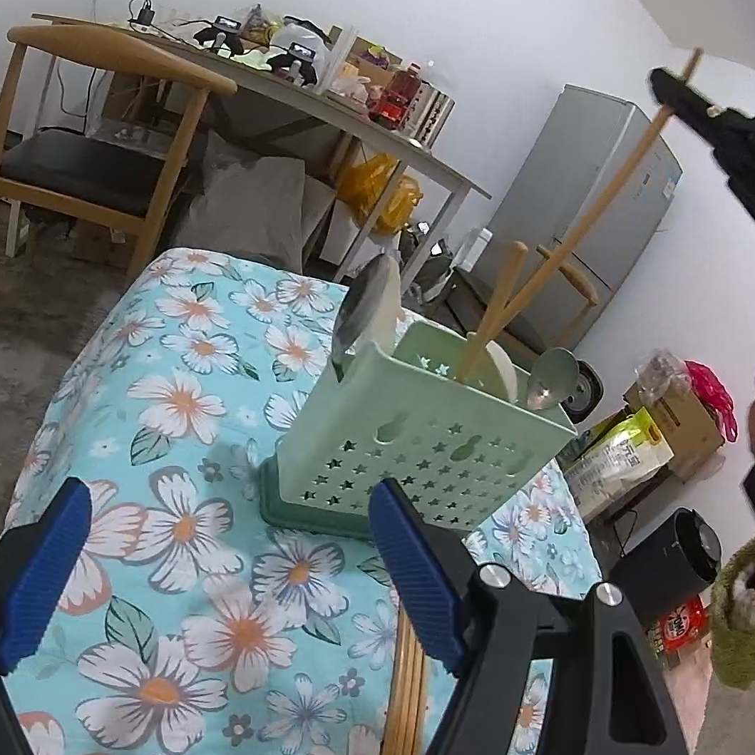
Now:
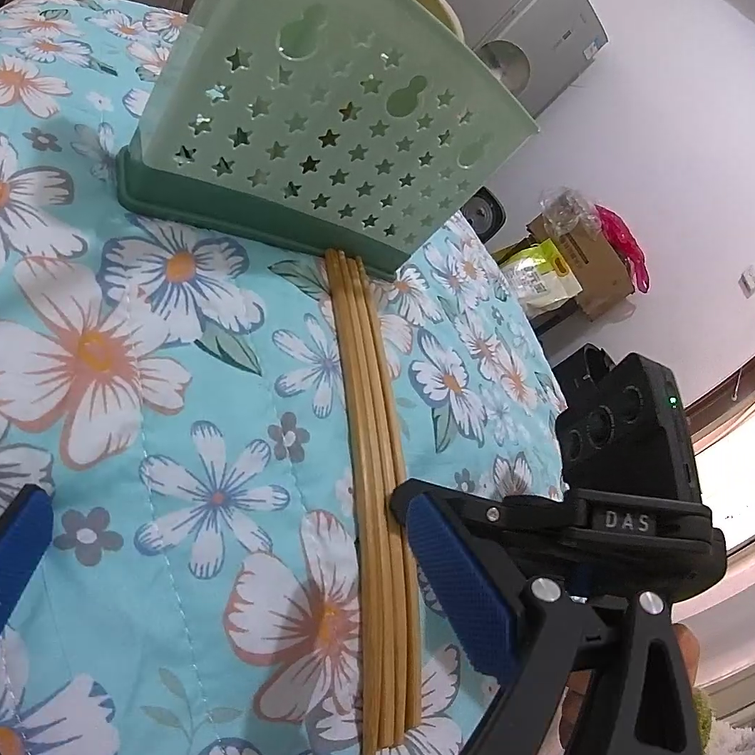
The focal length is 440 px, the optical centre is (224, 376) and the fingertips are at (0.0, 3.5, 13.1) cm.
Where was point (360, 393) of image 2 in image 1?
[404, 653]
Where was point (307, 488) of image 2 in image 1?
[357, 711]
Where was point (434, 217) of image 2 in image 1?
[489, 507]
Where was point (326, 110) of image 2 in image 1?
[407, 466]
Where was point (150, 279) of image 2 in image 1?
[280, 584]
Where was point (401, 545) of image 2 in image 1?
[411, 748]
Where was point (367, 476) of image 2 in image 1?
[397, 706]
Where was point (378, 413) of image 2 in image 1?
[414, 669]
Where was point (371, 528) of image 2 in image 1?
[393, 736]
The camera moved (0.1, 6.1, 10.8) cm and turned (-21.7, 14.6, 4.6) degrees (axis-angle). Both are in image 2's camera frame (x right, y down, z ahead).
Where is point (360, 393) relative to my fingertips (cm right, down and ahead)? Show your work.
In image 1: (404, 653)
Lens distortion: too large to triangulate
Depth: about 17.9 cm
Right of the camera: about 5.7 cm
Down from the camera: about 0.7 cm
From the fingertips = (right, down, depth) - fingertips = (5.7, 0.7, 17.9) - (0.0, 3.5, 13.1) = (5.7, -2.8, 4.8) cm
Between the fingers? no
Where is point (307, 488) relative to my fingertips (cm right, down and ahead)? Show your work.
In image 1: (357, 711)
Lens distortion: too large to triangulate
Depth: about 14.6 cm
Right of the camera: about 2.9 cm
Down from the camera: about 3.8 cm
From the fingertips = (right, down, depth) - fingertips = (2.9, 3.8, 14.6) - (0.0, 3.5, 13.1) = (2.9, 0.3, 1.5) cm
Between the fingers? maybe
